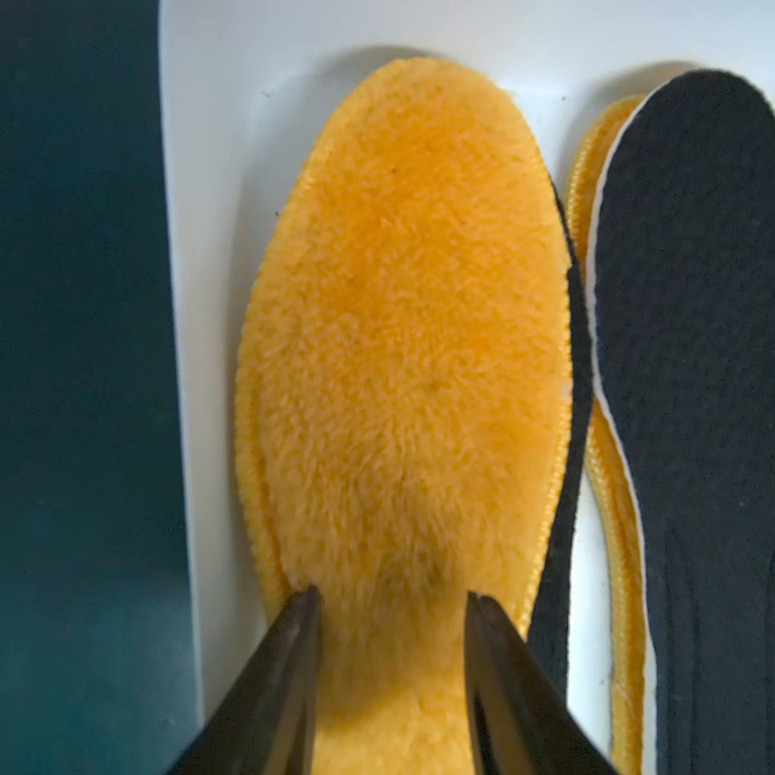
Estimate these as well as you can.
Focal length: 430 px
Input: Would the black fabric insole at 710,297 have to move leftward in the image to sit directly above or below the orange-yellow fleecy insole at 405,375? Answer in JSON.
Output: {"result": "yes"}
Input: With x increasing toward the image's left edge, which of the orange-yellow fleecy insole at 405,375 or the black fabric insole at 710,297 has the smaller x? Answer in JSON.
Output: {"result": "the black fabric insole"}
